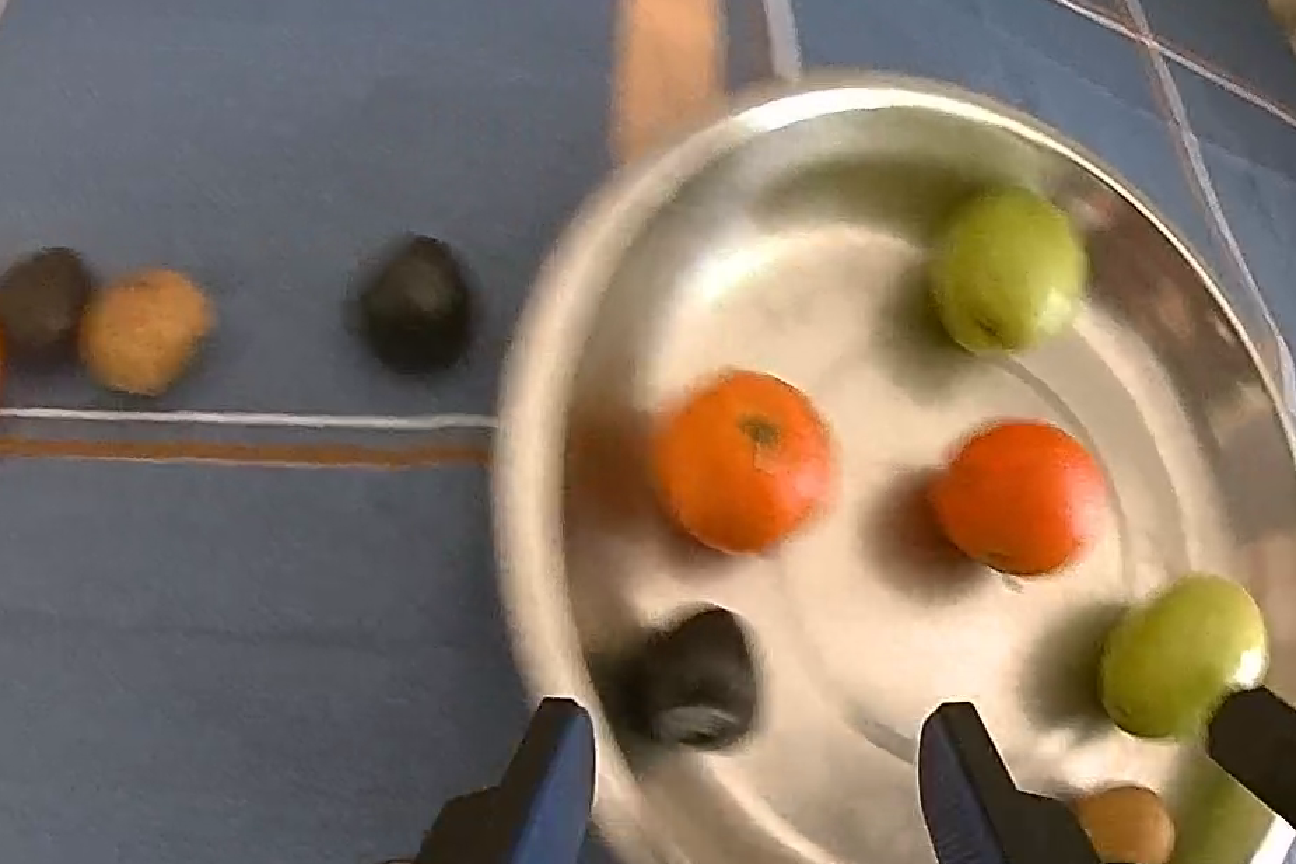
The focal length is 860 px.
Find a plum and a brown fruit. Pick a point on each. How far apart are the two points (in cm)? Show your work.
Plum: at (689, 695), depth: about 15.3 cm
Brown fruit: at (143, 331), depth: about 13.4 cm
Gap in the image plane: about 12.5 cm
Depth gap = 15.3 - 13.4 = 1.9 cm
Total distance = sqrt(gap in the image plane^2 + depth gap^2) = sqrt(12.5^2 + 1.9^2) = 12.6 cm
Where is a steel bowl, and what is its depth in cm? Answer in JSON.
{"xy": [1281, 405], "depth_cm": 23.2}
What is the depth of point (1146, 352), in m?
0.246
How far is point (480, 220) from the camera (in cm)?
18.3
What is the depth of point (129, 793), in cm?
12.5
